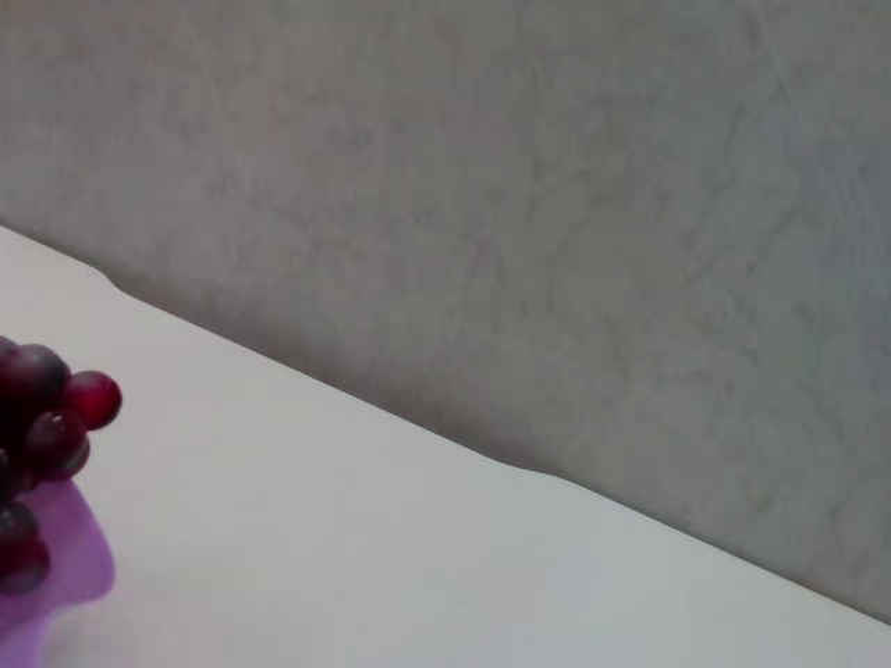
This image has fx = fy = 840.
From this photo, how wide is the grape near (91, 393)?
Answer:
0.6 inches
